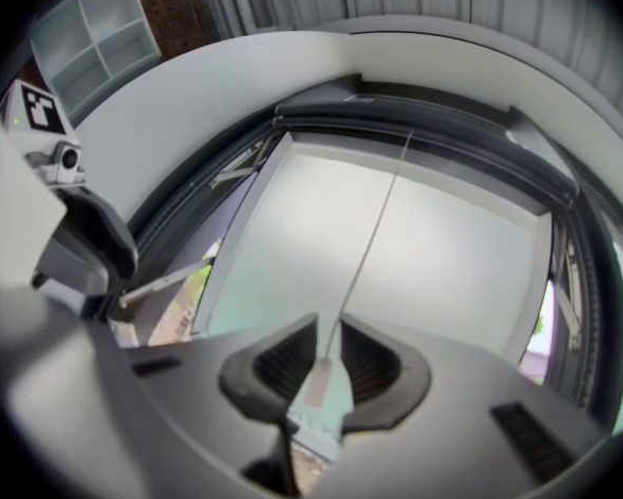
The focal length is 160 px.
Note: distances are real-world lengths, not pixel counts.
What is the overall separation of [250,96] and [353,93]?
679mm

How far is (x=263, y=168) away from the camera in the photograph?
0.45 metres

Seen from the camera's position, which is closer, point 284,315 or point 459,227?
point 459,227

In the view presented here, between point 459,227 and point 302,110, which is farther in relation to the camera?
point 302,110

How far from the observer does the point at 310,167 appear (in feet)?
1.45

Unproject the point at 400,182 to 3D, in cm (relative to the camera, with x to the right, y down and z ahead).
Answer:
(21.4, -16.0, 33.2)

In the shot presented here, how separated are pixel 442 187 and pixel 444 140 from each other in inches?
4.36

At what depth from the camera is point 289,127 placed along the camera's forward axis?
0.42 metres

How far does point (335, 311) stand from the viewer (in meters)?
0.34

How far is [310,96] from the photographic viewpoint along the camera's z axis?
1.571ft

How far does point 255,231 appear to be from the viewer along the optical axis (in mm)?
477

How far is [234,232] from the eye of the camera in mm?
473

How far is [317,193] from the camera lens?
41.5cm

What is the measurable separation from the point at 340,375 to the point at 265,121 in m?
0.70

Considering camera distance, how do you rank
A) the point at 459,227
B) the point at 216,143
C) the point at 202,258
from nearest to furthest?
the point at 459,227 < the point at 216,143 < the point at 202,258

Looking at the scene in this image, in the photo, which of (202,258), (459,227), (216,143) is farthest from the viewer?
(202,258)

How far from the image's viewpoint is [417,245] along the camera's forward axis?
0.970 ft

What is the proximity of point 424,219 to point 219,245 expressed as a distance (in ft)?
1.84

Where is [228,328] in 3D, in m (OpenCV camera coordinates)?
(-0.264, 0.250, 0.457)

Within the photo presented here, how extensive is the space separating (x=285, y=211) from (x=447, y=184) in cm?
42.8

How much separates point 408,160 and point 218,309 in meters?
0.71

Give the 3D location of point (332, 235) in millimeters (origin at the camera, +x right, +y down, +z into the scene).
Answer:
(49, -33, 374)
